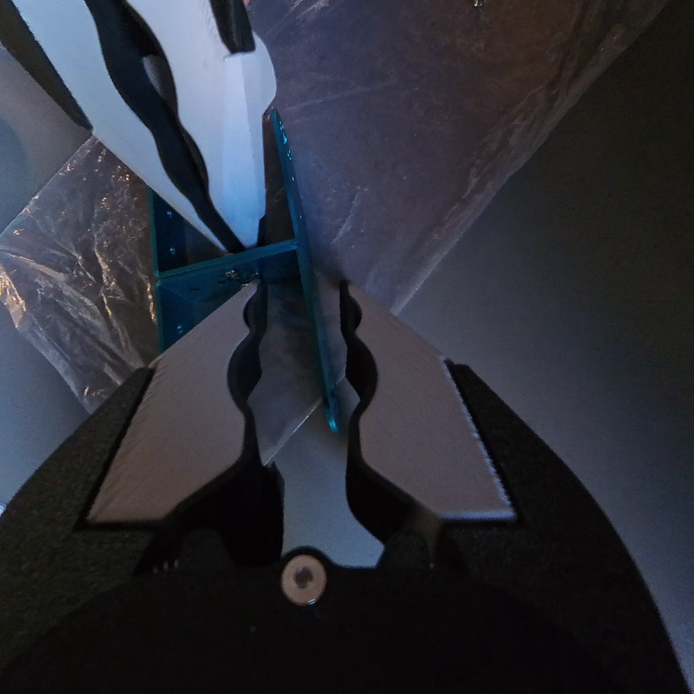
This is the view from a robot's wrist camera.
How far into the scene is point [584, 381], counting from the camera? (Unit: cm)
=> 14 cm.
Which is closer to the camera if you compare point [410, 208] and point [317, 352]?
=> Going with point [317, 352].
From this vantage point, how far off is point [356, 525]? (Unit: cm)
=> Roughly 14 cm from the viewpoint.
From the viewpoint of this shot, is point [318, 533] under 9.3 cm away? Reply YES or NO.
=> NO
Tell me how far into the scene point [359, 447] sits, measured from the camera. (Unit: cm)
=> Somewhere near 8 cm.
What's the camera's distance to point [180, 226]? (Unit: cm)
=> Depth: 16 cm.
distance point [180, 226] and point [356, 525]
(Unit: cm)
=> About 14 cm.
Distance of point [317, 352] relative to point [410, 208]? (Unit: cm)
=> Somewhere around 7 cm.
